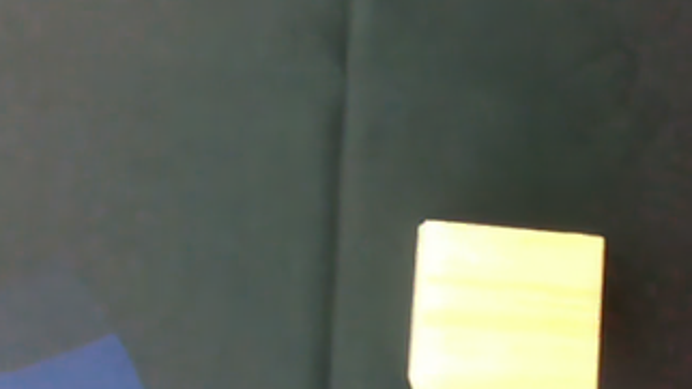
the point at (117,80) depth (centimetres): 39.7
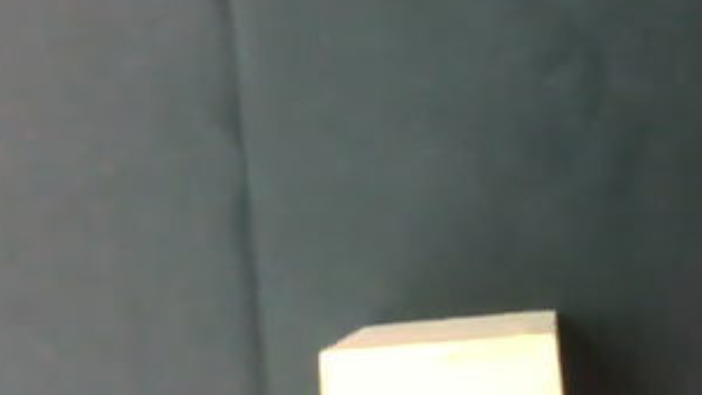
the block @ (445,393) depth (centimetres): 26.7
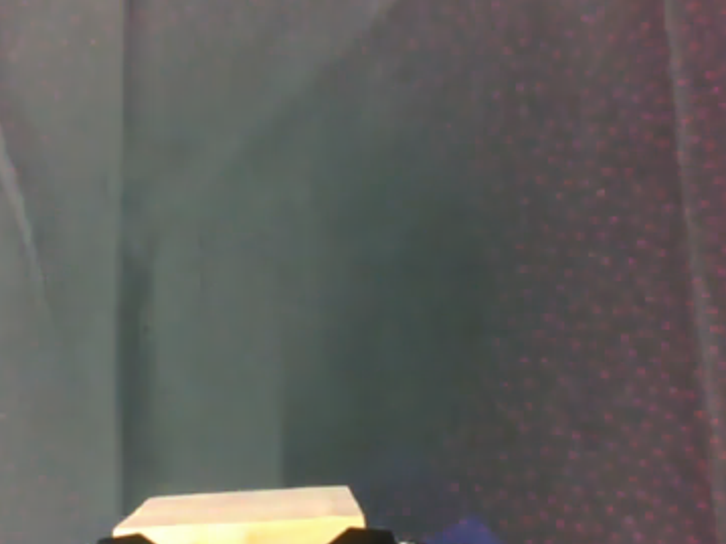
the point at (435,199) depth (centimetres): 35.6
